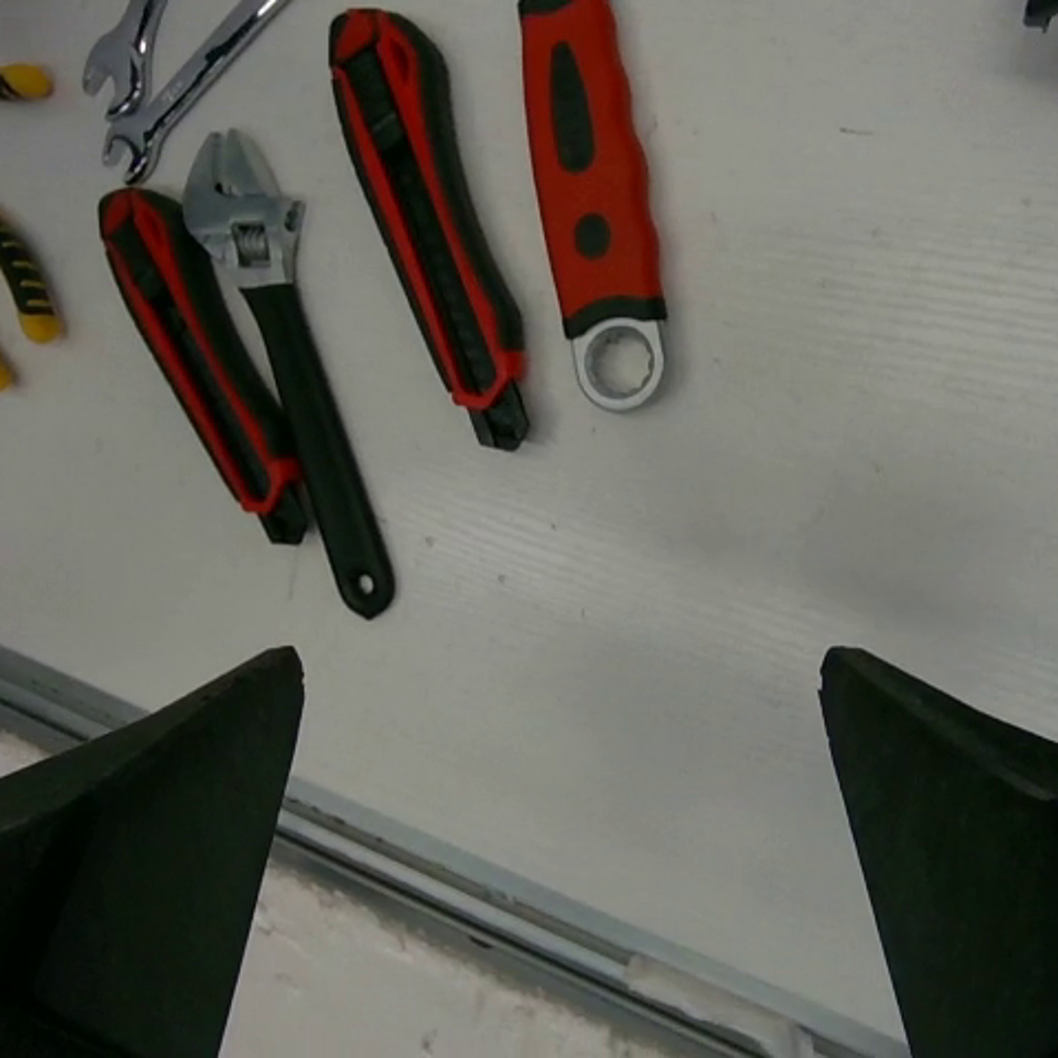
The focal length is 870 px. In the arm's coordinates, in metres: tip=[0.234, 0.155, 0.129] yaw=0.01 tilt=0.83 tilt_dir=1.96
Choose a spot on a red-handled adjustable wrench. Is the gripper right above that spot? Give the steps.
Red-handled adjustable wrench: at (591, 177)
Where the gripper would land: (729, 572)
Offset right in the picture ≈ -0.040 m
Offset up in the picture ≈ 0.123 m
Picture right, in the arm's axes = (cos(yaw), sin(yaw)) = (cos(0.01), sin(0.01)) = (1.000, 0.010)
Picture up, in the arm's axes = (-sin(yaw), cos(yaw)) = (-0.010, 1.000)
Move = offset right × picture right + offset up × picture up = -0.040 × (1.000, 0.010) + 0.123 × (-0.010, 1.000) = (-0.041, 0.123) m
New position = tip + move = (0.234, 0.155) + (-0.041, 0.123) = (0.193, 0.278) m
Length of the move = √((-0.041)² + 0.123²) = 0.130 m
Lined up (within 0.02 m)? 0.130 ≥ 0.02, so no
